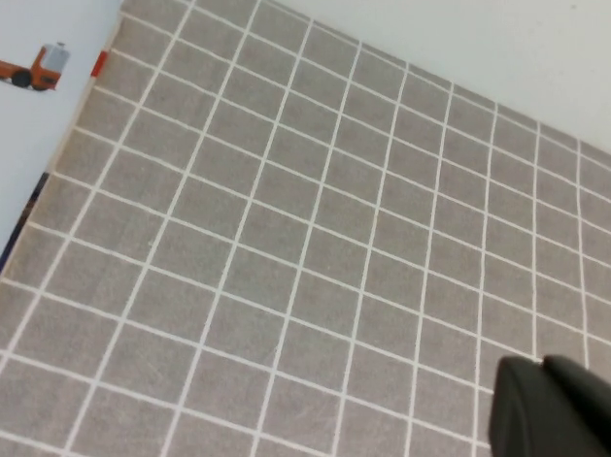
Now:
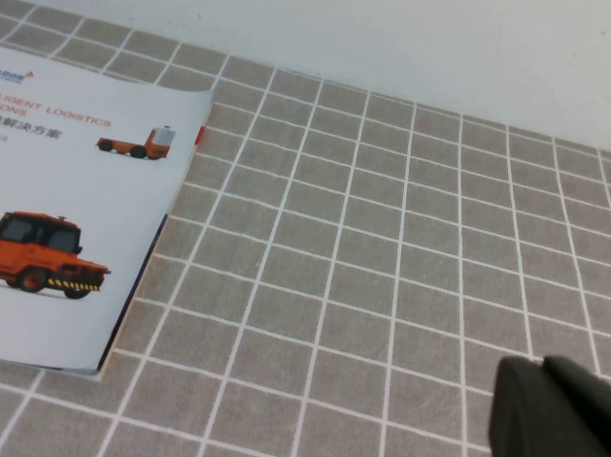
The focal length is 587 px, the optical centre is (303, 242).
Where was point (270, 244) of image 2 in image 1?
[168, 219]
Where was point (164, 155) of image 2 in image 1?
[53, 86]
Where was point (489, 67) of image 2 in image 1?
[444, 19]
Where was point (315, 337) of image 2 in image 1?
[201, 335]
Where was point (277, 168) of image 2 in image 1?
[189, 117]
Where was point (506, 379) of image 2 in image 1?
on the gripper
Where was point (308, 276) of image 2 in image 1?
[205, 260]
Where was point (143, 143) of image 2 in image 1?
[29, 65]
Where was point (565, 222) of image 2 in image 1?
[484, 210]
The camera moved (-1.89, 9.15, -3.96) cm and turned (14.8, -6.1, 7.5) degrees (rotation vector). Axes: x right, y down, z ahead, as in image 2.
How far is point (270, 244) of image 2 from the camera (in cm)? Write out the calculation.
Same point in image 1: (168, 219)
Lens distortion: small
Corrected for the turn = (168, 219) rotated by (-14.8, 6.1, -7.5) degrees = (238, 386)
Shift in y = 386 - 244 = 142 px
Pixels from centre = 386 - 242 = 144 px
Depth = (focal length × move down - pixels from centre × move ahead) / shift = (587 × 9.15 - 144 × (-3.96)) / 142 = (5371.05 - (-570.24)) / 142 = 5941.29 / 142 = 41.8 cm
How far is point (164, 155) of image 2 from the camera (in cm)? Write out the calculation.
Same point in image 1: (53, 86)
Lens distortion: small
Corrected for the turn = (53, 86) rotated by (-14.8, 6.1, -7.5) degrees = (122, 271)
Shift in y = 271 - 155 = 116 px
Pixels from centre = 271 - 242 = 29 px
Depth = (focal length × move down - pixels from centre × move ahead) / shift = (587 × 9.15 - 29 × (-3.96)) / 116 = (5371.05 - (-114.84)) / 116 = 5485.89 / 116 = 47.3 cm
